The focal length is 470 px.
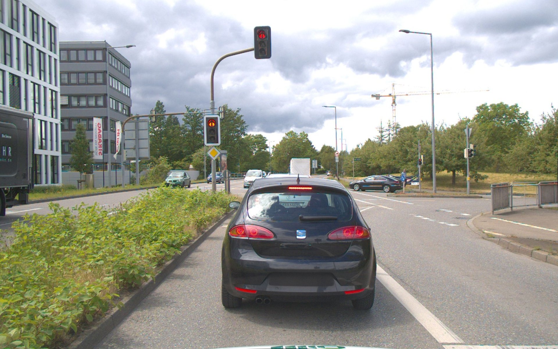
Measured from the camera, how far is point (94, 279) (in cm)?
526

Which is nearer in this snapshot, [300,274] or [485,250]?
[300,274]

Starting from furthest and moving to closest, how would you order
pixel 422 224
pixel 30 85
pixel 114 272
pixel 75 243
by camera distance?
pixel 30 85 > pixel 422 224 > pixel 75 243 > pixel 114 272

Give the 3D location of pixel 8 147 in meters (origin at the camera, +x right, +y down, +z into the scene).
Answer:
(-8.71, -0.75, 14.88)

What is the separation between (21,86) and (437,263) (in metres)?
47.9

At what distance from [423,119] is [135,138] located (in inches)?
1317

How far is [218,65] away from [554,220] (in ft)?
42.7

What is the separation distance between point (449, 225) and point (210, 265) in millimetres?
8886

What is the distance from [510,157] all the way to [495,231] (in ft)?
148

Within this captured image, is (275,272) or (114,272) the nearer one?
(275,272)

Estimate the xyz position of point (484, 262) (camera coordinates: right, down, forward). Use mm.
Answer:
(3568, 1528, 8312)

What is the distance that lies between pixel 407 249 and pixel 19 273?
24.0 ft

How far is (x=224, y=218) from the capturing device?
14.6 meters

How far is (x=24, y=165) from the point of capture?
15.7 meters

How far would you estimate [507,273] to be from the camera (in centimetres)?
734

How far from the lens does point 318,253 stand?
4.71 meters

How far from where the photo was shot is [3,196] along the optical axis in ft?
48.2

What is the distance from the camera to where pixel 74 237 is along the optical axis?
7286 millimetres

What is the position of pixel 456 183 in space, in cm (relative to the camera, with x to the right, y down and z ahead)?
(1770, 117, 4796)

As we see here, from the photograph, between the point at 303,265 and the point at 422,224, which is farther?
the point at 422,224

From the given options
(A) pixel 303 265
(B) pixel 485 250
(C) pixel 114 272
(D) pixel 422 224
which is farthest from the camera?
(D) pixel 422 224

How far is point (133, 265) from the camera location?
606 centimetres

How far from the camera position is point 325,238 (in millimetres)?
4786
